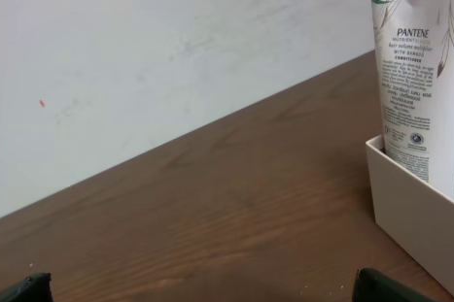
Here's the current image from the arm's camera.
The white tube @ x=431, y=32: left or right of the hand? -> Right.
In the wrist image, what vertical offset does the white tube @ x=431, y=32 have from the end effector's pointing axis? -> Up: 6.8 centimetres.
